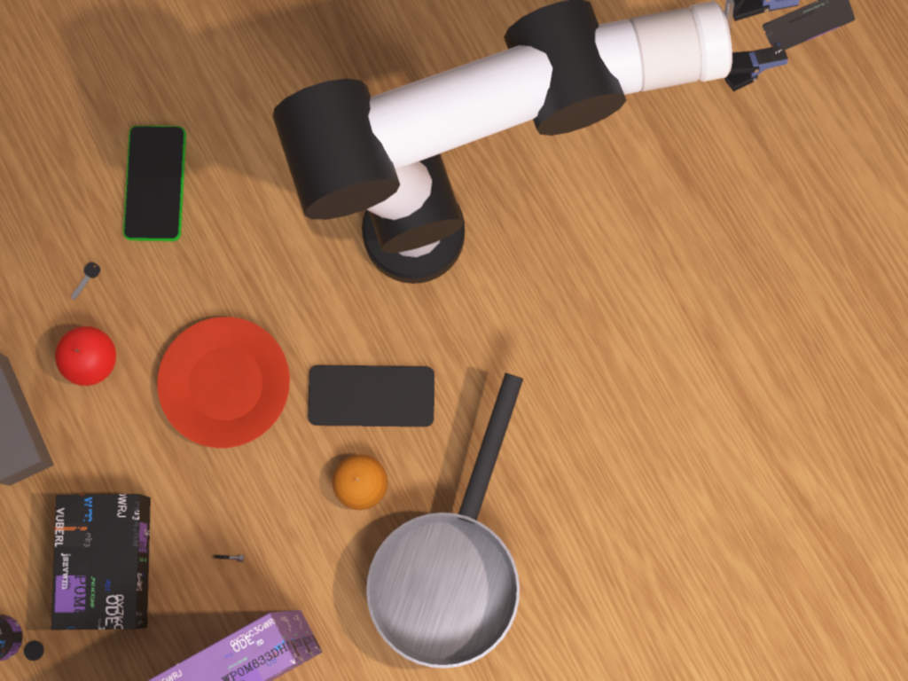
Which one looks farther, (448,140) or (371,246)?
(371,246)

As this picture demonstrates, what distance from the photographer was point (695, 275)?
176.9cm

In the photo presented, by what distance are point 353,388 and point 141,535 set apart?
299 mm

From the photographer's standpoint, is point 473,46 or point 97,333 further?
point 473,46

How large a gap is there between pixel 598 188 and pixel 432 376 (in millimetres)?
311

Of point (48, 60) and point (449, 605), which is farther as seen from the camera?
point (48, 60)

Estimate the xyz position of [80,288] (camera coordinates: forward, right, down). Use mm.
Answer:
(1769, -455, -63)

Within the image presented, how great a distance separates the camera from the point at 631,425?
5.701 ft

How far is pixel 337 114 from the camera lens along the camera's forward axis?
133.5cm

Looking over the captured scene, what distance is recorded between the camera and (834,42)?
1.819 meters

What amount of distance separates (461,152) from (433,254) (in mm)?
145

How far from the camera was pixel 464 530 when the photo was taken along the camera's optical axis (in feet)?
5.622

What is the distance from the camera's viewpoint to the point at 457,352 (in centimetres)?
175.5

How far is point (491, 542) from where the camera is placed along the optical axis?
1711 millimetres

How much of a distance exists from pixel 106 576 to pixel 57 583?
57mm

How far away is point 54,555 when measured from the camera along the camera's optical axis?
165.6 cm

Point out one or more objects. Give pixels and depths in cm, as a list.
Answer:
- plate (223,382): 174.6 cm
- key (89,275): 177.1 cm

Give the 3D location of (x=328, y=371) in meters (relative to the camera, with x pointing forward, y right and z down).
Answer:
(1.744, -0.150, 0.037)
